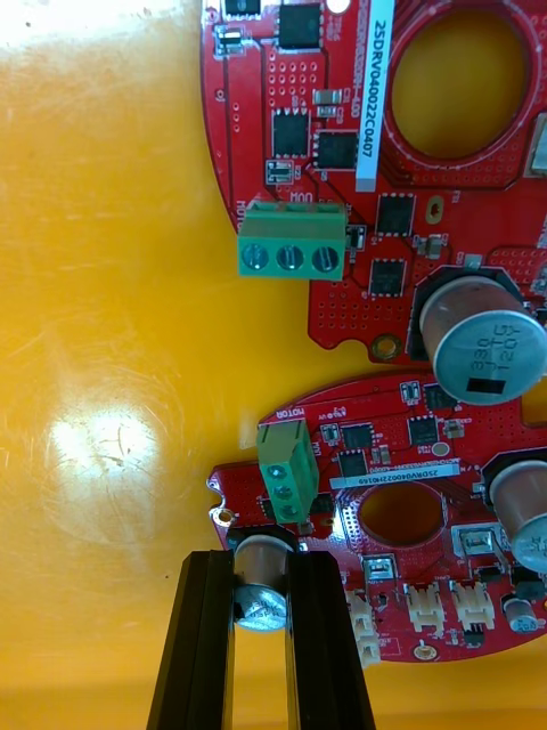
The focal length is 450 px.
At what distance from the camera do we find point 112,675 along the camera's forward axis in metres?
0.156

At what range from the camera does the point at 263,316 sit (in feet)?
0.291

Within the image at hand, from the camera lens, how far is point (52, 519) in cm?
11.7

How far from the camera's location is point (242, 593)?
0.315 ft

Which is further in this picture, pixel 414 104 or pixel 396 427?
pixel 396 427

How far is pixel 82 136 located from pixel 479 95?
0.063 metres

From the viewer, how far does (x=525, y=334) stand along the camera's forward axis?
6.3 cm

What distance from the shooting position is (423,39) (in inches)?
2.52

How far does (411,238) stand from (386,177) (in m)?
0.011

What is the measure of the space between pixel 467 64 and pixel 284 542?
10.2 cm

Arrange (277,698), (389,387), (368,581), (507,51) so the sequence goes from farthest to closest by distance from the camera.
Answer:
(277,698) → (368,581) → (389,387) → (507,51)

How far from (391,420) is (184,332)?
0.047m

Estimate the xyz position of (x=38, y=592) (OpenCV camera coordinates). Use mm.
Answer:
(-67, 71, 132)

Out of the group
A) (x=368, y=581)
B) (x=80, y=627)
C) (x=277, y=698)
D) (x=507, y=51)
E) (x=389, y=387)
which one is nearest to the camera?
(x=507, y=51)

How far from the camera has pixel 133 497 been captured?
0.113 meters

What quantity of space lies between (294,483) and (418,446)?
0.093 ft

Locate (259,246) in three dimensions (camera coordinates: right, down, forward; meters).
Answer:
(-0.001, -0.015, 0.064)

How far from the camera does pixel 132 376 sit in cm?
9.5

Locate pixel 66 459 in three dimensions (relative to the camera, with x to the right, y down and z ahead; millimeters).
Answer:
(-47, 25, 106)

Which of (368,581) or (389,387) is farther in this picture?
(368,581)

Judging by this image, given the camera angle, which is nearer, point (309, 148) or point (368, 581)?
point (309, 148)

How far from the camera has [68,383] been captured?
0.096 metres

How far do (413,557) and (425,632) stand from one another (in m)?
0.026
